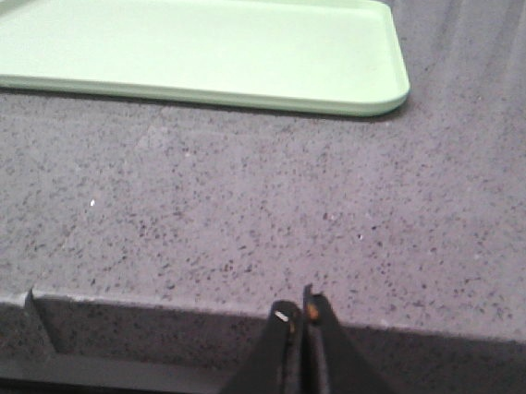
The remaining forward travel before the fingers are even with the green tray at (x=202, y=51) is 30 cm.
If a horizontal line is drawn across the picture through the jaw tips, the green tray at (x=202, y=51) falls above it.
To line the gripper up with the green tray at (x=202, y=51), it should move 8 cm left and 6 cm up.
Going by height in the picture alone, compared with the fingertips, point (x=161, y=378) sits lower.
